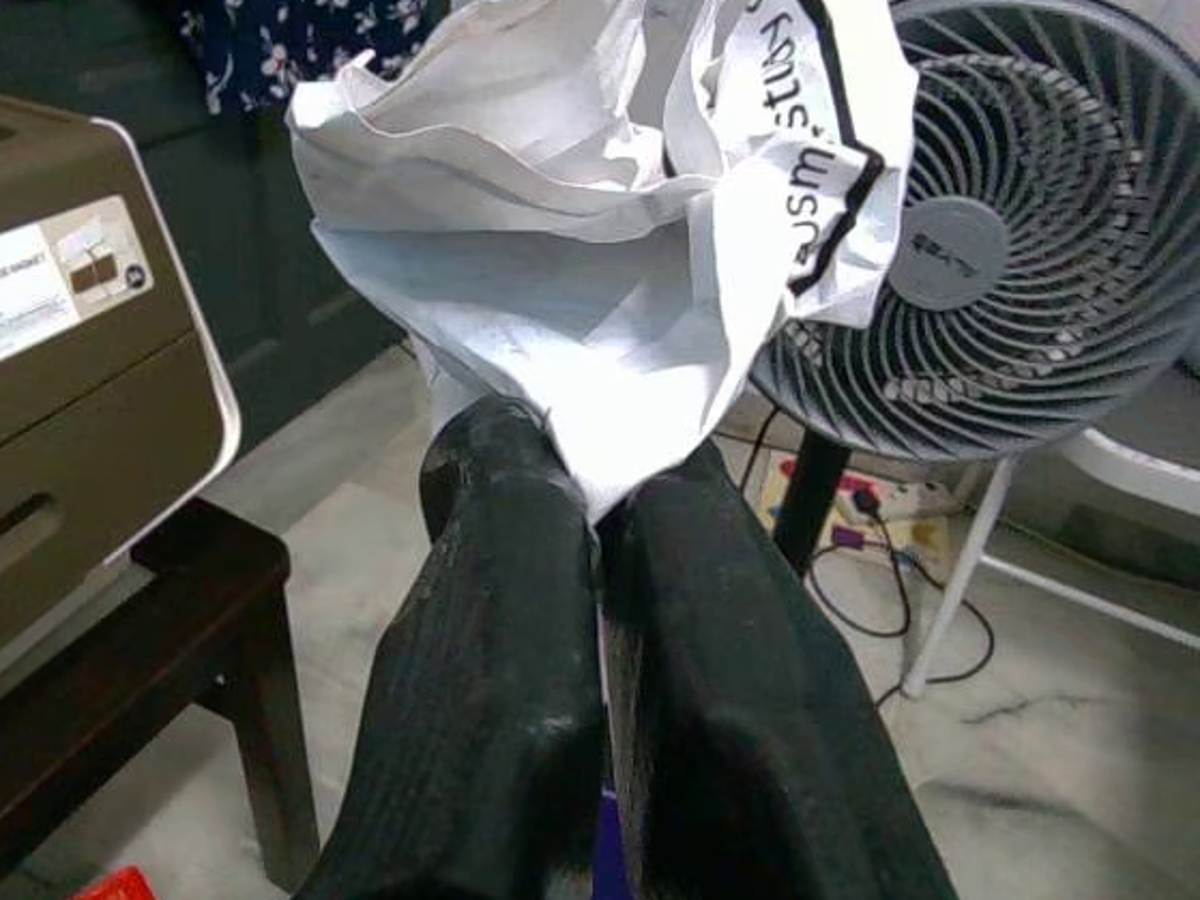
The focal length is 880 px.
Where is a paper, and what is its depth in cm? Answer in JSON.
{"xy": [572, 276], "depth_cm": 10.3}
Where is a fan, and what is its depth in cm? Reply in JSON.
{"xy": [1040, 295], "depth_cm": 46.1}
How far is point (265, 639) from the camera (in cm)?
61.6
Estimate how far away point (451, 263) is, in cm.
10.7
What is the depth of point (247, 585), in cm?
57.2
